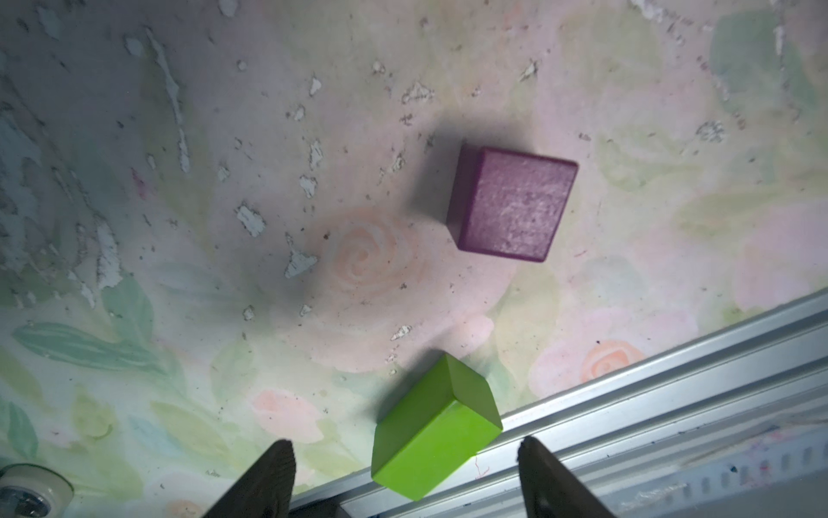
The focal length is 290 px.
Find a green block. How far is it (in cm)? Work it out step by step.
Pixel: (441, 423)
Endpoints: (384, 486), (485, 379)
Apparent span = sqrt((485 - 384)^2 + (486 - 379)^2) = 147 px
Real span: about 6.5 cm
Depth = focal length * real span / apparent span = 290 * 6.5 / 147 = 12.8 cm
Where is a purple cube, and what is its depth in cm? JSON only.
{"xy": [510, 193], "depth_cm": 8.3}
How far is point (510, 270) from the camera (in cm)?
12.3
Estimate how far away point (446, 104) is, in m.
0.098
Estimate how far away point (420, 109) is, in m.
0.099
